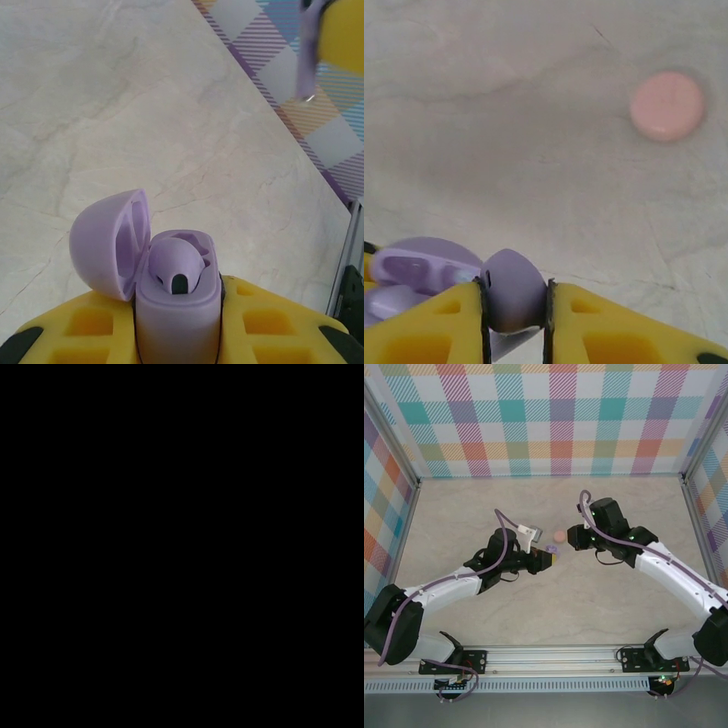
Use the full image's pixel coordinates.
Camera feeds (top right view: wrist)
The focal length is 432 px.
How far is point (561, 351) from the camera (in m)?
0.064
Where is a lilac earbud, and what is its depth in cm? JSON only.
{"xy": [513, 280], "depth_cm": 8.6}
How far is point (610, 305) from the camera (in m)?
0.078
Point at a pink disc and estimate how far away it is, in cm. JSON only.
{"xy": [669, 106], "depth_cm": 29.1}
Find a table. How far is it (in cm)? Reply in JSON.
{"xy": [493, 48], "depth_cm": 39.0}
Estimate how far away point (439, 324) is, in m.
0.072
